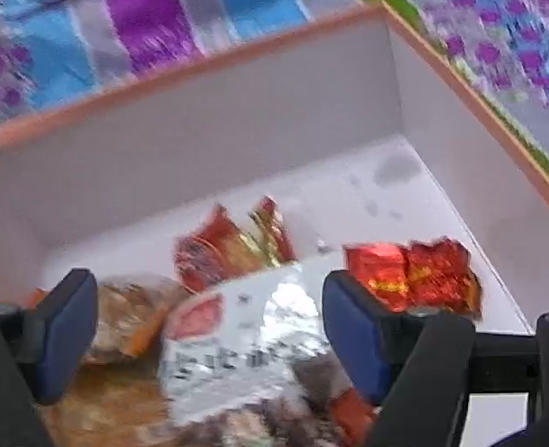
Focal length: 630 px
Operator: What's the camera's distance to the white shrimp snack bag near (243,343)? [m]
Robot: 0.316
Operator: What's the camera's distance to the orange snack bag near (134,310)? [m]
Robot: 0.368
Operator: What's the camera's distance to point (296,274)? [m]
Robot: 0.329
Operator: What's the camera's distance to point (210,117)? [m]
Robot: 0.441
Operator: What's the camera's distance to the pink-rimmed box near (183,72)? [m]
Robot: 0.416
